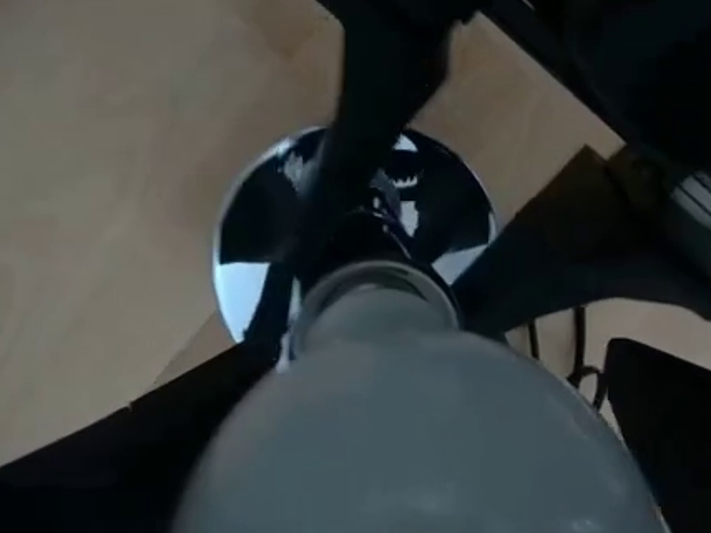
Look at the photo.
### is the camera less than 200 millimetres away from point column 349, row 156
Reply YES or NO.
YES

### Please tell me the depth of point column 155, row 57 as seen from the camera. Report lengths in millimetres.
214 millimetres

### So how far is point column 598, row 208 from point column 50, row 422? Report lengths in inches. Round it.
9 inches

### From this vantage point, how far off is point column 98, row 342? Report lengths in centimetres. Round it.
24 centimetres

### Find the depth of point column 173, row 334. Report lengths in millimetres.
242 millimetres

